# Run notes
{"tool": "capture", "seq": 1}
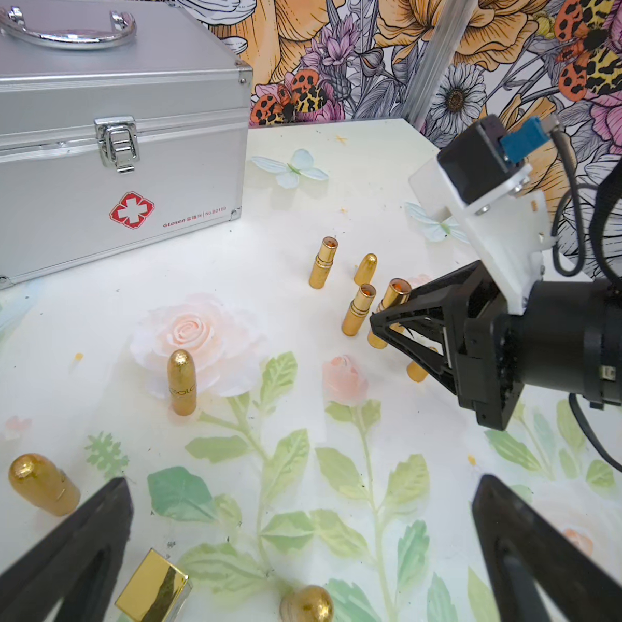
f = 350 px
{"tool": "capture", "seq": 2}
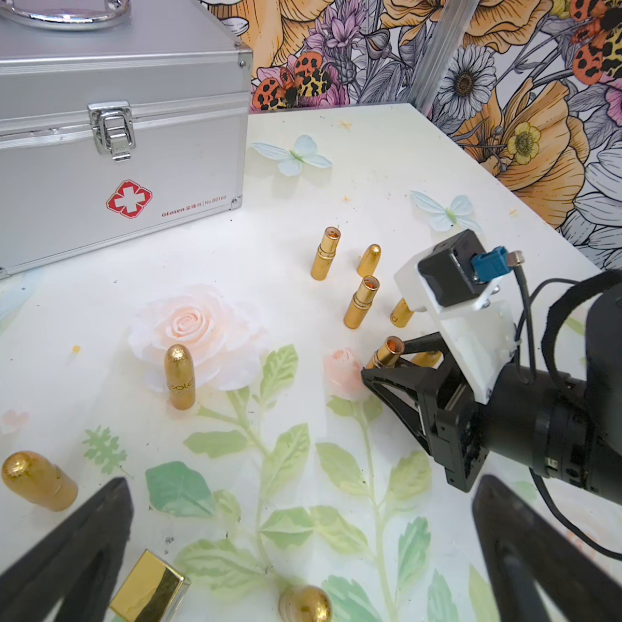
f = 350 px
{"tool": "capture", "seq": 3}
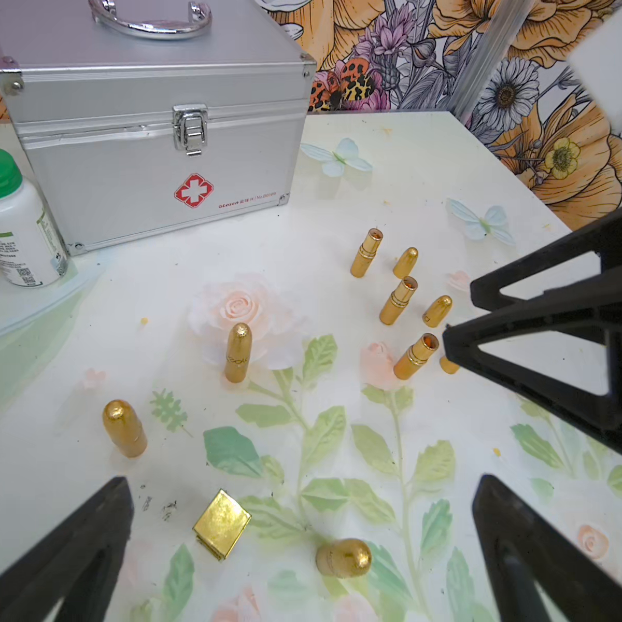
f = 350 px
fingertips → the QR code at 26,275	328 millimetres
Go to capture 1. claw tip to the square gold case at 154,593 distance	119 millimetres
